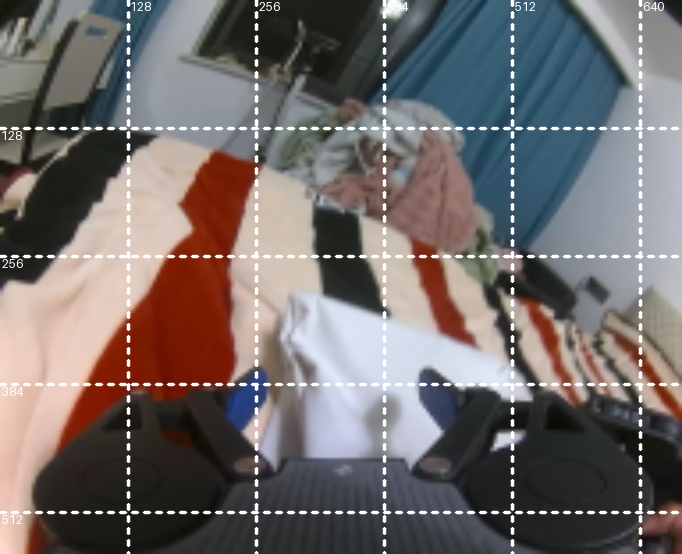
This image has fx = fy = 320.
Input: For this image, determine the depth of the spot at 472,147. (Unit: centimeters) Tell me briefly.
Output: 155.9 centimeters, roughly.
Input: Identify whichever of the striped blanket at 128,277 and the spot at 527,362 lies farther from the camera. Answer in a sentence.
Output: The more distant is the spot at 527,362.
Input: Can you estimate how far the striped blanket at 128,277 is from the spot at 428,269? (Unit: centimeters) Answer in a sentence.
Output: That's roughly 51.5 centimeters.
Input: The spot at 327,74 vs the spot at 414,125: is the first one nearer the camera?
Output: no
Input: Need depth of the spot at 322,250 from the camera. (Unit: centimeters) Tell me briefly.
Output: Approximately 44.0 centimeters.
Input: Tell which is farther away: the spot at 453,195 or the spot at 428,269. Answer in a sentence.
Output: The spot at 453,195 is farther.
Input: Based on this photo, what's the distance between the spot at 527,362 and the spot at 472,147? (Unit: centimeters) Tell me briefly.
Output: Approximately 145.7 centimeters.
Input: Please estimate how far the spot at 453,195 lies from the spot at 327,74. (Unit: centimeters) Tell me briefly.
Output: Straight line: 100.6 centimeters.
